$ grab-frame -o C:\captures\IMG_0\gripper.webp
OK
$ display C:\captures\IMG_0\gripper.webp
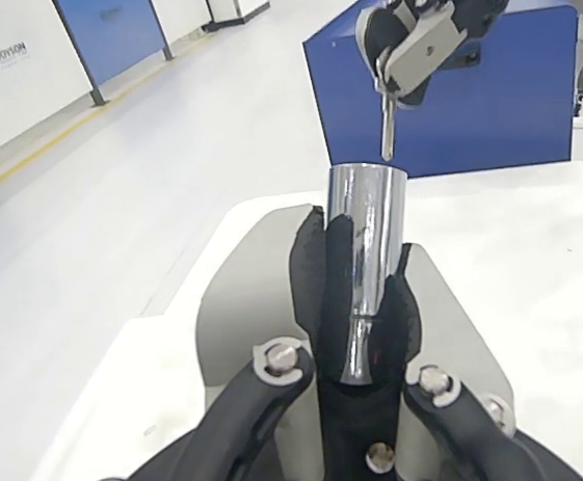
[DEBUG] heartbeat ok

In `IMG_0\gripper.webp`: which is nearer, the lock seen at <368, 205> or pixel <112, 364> The lock seen at <368, 205>.
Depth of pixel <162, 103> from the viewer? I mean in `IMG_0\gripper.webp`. Approximately 13 feet.
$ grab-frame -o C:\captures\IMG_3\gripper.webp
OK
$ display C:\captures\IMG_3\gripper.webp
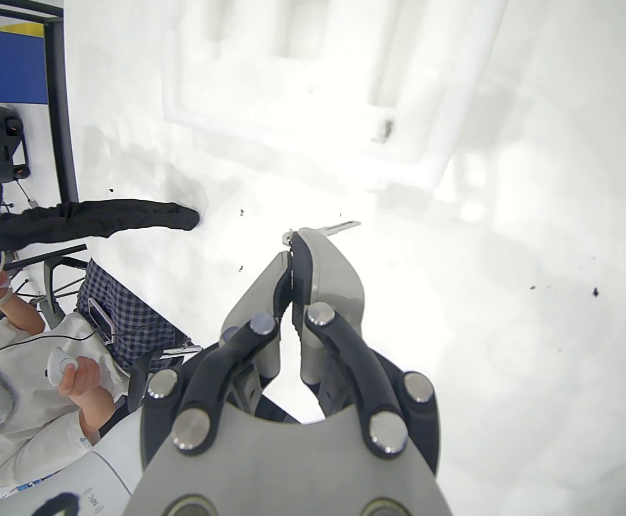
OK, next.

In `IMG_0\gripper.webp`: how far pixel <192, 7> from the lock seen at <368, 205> Approximately 22 feet.
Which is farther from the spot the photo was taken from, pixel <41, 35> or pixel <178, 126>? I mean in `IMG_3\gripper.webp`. Pixel <41, 35>.
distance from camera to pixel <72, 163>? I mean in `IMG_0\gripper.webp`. Approximately 11 feet.
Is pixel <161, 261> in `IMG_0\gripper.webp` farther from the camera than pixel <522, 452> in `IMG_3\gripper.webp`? Yes.
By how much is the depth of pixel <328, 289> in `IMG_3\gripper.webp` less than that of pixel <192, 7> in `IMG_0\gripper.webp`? 20 feet.
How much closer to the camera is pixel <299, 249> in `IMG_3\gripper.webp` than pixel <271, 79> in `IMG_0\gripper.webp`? 12 feet.
